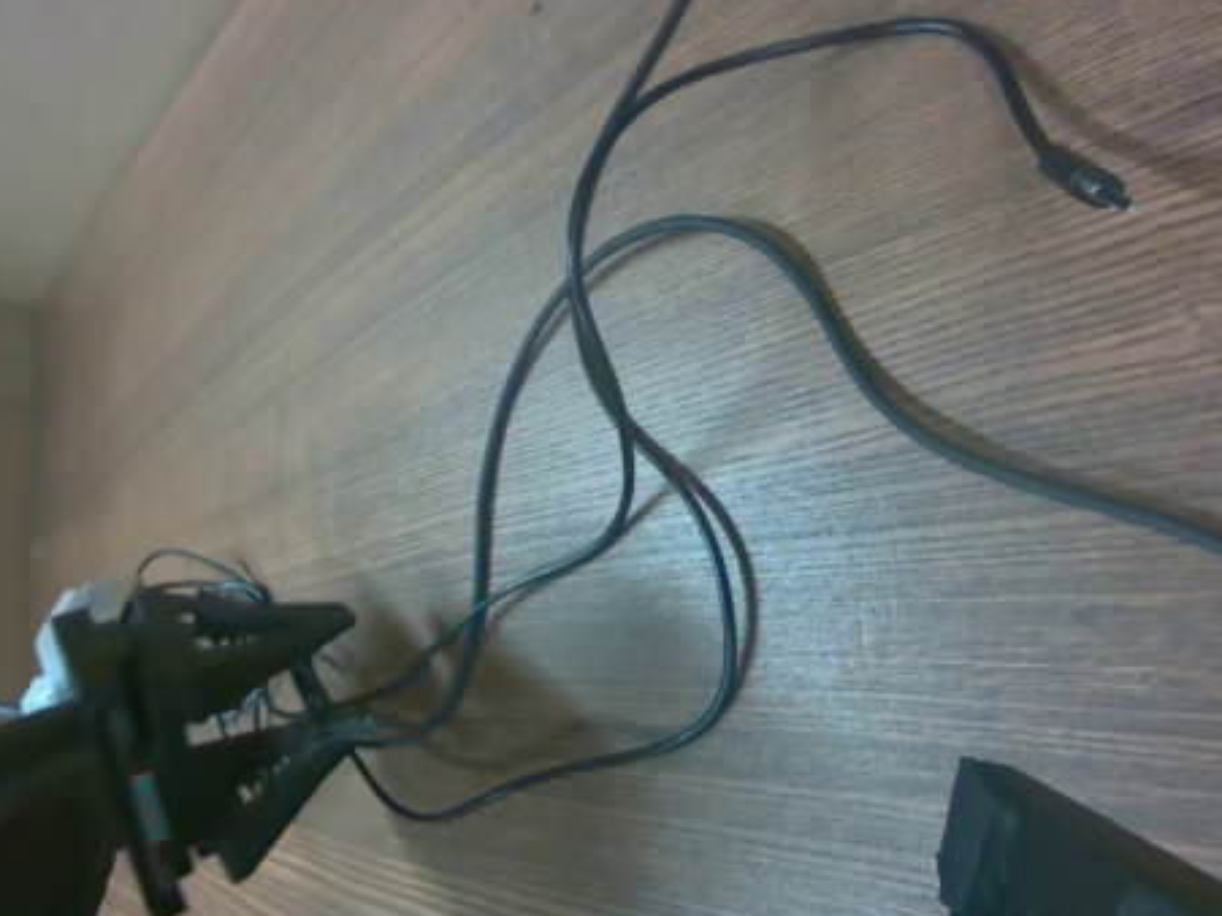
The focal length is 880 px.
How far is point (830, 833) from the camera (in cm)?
22.0
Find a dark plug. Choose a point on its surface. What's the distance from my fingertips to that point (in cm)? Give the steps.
Where the fingertips would meet: at (539, 803), depth: about 9.5 cm
Dark plug: at (1087, 182), depth: about 18.4 cm
Forward = object depth - fingertip depth = 18.4 - 9.5 = 8.9 cm
Right of the fingertips: about 11.6 cm
Down from the fingertips: about -9.8 cm
Total distance = sqrt(forward^2 + right^2 + down^2) = sqrt(8.9^2 + 11.6^2 + (-9.8)^2) = 17.6 cm
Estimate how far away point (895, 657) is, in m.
0.210
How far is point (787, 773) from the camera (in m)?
0.230
